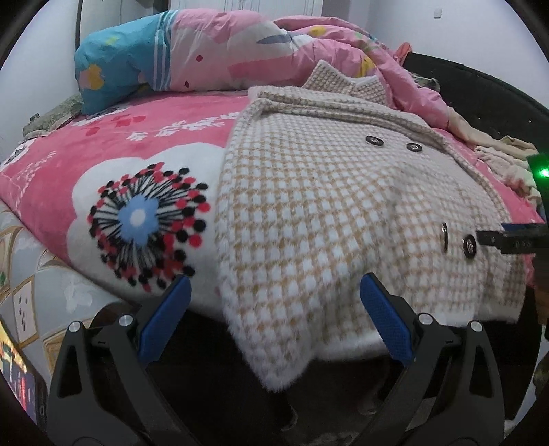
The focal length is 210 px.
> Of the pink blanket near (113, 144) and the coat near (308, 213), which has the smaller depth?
The coat is closer.
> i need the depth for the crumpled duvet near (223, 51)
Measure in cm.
Depth: 41.2 centimeters.
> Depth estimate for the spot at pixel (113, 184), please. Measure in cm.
17.2 centimeters or so.
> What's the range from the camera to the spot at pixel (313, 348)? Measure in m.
The spot at pixel (313, 348) sits about 0.135 meters away.
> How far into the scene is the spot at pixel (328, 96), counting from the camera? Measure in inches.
I'd say 14.3 inches.
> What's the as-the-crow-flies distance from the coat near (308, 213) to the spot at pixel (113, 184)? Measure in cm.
Just about 19.8 centimeters.
